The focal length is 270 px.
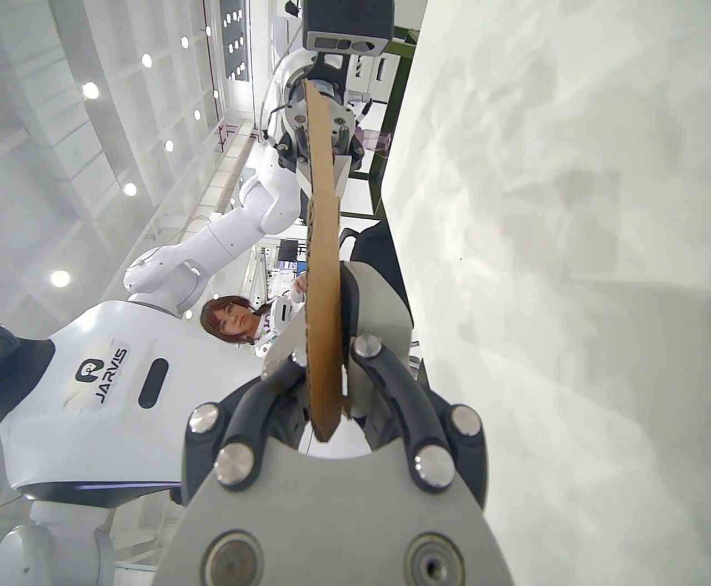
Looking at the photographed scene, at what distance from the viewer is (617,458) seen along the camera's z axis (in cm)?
14.3

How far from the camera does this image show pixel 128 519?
11.204 ft

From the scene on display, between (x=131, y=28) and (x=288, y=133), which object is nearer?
(x=288, y=133)

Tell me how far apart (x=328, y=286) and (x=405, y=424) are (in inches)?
1.99

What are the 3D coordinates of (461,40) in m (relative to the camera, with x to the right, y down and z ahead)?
(0.148, -0.314, 0.326)

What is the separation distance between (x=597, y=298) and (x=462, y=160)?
235 millimetres

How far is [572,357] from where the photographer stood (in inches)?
7.13

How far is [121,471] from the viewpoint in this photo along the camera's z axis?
303 millimetres

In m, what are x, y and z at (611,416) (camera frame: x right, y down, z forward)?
(0.165, 0.087, 0.150)

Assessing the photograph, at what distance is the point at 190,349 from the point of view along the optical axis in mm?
413

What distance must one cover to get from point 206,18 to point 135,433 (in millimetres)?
7608

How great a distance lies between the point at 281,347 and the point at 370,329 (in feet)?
0.099

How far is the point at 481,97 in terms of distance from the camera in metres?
0.292

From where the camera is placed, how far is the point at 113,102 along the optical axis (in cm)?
376.4

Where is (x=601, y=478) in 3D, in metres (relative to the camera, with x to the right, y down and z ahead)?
(0.163, 0.129, 0.150)

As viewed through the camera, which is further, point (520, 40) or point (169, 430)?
point (169, 430)

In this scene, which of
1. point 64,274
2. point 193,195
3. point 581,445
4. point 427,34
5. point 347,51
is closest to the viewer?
point 581,445

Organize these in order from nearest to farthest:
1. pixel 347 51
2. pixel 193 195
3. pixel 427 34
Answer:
1. pixel 347 51
2. pixel 427 34
3. pixel 193 195

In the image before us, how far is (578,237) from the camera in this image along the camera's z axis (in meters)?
0.181

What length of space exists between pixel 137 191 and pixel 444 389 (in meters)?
5.809

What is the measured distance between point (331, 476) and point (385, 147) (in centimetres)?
126.8

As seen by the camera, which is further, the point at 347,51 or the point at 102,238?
the point at 102,238

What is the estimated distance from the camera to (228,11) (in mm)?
4851
